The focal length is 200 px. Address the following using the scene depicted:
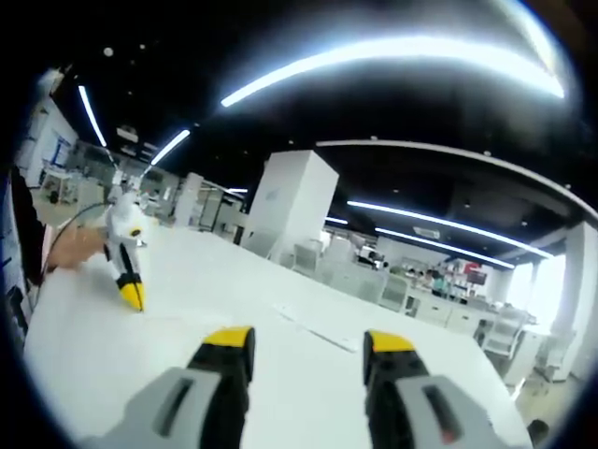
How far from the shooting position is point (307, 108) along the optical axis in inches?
93.06

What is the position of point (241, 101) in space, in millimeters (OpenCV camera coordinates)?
(-1049, -2226, 2425)

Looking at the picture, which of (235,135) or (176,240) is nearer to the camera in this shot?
(176,240)

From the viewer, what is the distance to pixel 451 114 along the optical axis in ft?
4.70

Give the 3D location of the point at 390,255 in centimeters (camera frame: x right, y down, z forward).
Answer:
(225.0, 40.4, 500.6)

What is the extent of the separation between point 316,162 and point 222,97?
2.08m

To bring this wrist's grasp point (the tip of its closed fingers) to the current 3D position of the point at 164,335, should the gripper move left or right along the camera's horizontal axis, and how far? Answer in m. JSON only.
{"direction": "left", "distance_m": 0.229}

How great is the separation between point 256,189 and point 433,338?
4.21m

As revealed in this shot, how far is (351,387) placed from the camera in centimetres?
24.4

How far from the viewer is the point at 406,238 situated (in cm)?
492.5

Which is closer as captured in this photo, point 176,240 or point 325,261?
point 176,240

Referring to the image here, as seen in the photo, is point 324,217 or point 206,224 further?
point 206,224

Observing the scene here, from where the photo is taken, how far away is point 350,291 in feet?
3.73

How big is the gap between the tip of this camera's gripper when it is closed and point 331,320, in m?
0.47

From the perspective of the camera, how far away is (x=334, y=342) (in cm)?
40.8

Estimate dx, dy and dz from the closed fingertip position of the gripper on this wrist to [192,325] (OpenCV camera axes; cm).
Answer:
(-21.6, 9.4, 15.5)

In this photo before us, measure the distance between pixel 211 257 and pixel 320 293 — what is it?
0.56 metres

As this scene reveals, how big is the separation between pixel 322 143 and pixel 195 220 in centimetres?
491.5

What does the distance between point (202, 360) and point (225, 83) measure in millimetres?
3307

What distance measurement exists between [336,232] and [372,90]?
4.08 m

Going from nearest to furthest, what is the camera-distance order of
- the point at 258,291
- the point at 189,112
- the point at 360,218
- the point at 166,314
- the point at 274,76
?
the point at 166,314, the point at 258,291, the point at 274,76, the point at 189,112, the point at 360,218

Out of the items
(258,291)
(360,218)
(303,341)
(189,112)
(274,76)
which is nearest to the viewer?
(303,341)

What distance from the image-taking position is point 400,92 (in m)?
1.53

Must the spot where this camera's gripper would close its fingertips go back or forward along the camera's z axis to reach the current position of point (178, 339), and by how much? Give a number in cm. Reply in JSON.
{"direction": "forward", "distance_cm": 9.9}

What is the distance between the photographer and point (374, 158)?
10.052ft

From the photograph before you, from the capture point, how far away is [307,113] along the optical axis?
246.5cm

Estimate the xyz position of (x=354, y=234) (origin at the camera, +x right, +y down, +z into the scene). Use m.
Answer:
(1.304, -0.183, 5.314)
